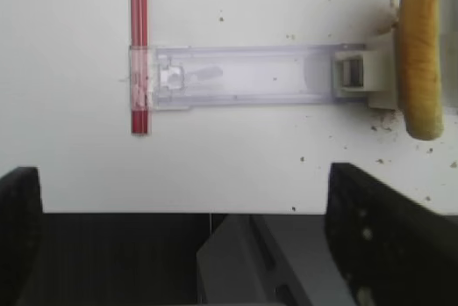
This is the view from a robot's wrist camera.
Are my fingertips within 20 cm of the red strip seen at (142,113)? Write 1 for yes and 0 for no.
1
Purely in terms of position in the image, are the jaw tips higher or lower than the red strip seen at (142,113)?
lower
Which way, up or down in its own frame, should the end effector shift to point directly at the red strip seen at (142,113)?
down
